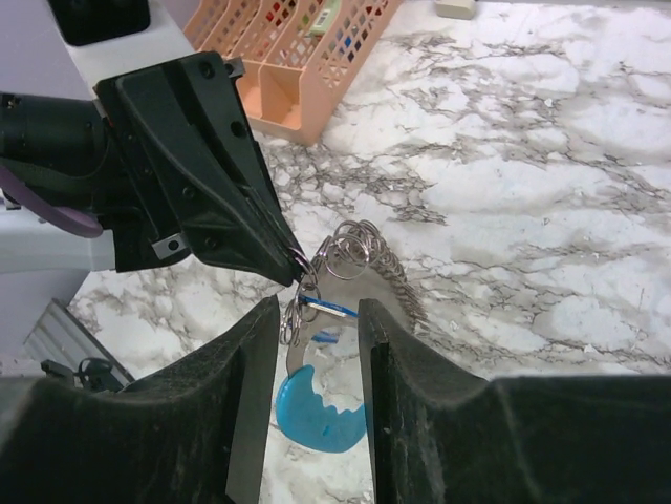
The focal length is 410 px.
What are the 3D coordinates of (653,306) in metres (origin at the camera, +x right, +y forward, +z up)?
(0.282, 0.363, -0.046)

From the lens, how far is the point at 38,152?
229 mm

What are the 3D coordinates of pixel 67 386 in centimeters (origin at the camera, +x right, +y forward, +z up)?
(-2.3, 3.5, -1.2)

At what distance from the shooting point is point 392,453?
0.067 m

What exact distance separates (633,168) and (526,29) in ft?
0.780

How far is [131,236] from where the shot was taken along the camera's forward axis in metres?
0.309

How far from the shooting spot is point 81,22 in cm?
18.7

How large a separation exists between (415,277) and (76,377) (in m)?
0.525

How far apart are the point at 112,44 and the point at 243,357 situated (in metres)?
0.189

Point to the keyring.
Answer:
(351, 252)

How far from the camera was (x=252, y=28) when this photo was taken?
0.639 m

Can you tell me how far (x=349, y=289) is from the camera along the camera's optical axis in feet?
0.709

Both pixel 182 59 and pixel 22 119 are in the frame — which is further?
pixel 22 119

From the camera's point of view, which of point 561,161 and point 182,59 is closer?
point 182,59

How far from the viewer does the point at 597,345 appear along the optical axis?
370 millimetres

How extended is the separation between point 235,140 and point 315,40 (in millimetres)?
501

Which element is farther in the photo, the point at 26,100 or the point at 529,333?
the point at 529,333

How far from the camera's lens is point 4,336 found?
708mm
